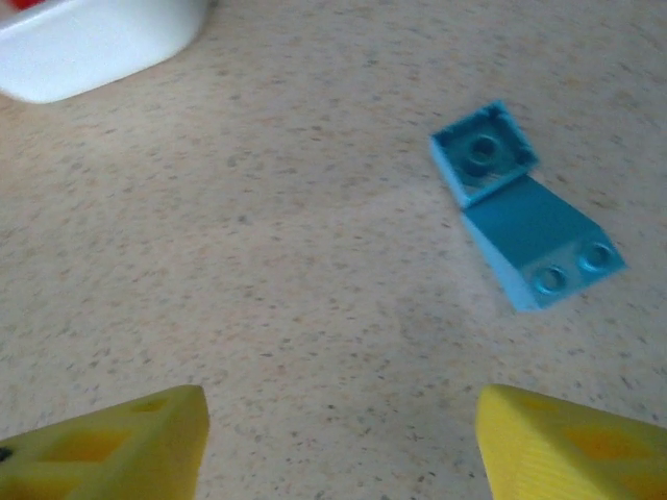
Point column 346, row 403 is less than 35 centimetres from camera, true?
Yep
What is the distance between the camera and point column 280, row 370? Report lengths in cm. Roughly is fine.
19 centimetres
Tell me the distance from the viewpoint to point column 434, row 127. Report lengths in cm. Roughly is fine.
19 centimetres
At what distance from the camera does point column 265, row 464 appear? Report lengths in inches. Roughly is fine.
7 inches
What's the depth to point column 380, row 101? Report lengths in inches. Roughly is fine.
8 inches
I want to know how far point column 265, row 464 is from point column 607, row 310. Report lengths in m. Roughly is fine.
0.16 metres
